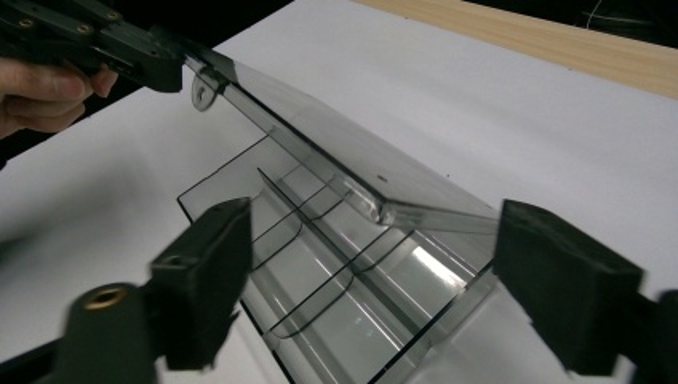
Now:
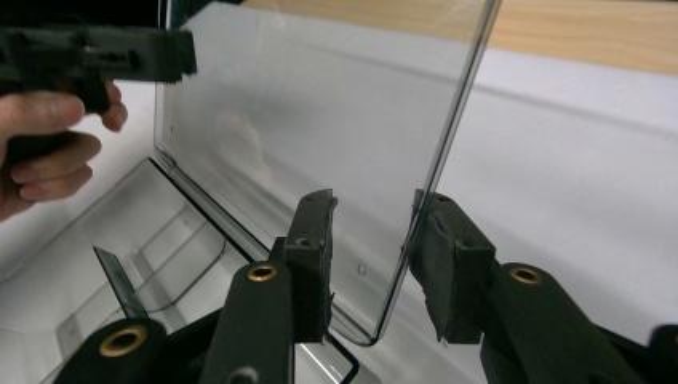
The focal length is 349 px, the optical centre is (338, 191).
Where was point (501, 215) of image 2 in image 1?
[579, 186]
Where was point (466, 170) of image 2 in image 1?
[552, 154]
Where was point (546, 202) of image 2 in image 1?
[612, 181]
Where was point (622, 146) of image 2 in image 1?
[672, 152]
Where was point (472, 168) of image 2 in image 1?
[557, 153]
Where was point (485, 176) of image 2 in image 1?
[567, 160]
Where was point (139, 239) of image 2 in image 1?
[282, 170]
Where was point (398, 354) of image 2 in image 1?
hidden
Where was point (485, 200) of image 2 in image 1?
[567, 175]
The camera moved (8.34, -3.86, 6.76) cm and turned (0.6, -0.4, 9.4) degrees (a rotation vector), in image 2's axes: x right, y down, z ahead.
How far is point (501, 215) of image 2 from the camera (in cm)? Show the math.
In image 1: (579, 186)
Lens distortion: small
With the camera's turn undone = (579, 186) rotated by (-0.6, 0.4, -9.4) degrees = (579, 150)
Shift in x = 579 - 501 = 78 px
Pixels from centre = 579 - 338 = 241 px
Depth = (focal length · move right - pixels from centre · move ahead) / shift = (349 · 8.34 - 241 · 6.76) / 78 = (2910.66 - 1629.16) / 78 = 1281.5 / 78 = 16.4 cm
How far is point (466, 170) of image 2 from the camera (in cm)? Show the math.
In image 1: (552, 154)
Lens distortion: small
With the camera's turn undone = (552, 154) rotated by (-0.6, 0.4, -9.4) degrees = (546, 123)
Shift in x = 546 - 466 = 80 px
Pixels from centre = 546 - 338 = 208 px
Depth = (focal length · move right - pixels from centre · move ahead) / shift = (349 · 8.34 - 208 · 6.76) / 80 = (2910.66 - 1406.08) / 80 = 1504.58 / 80 = 18.8 cm
